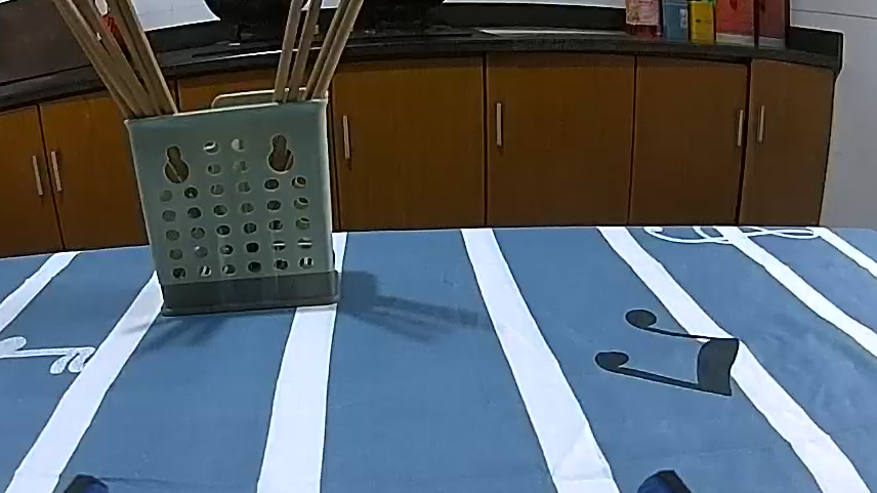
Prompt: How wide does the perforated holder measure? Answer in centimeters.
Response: 13

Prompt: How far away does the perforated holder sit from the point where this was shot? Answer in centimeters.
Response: 39

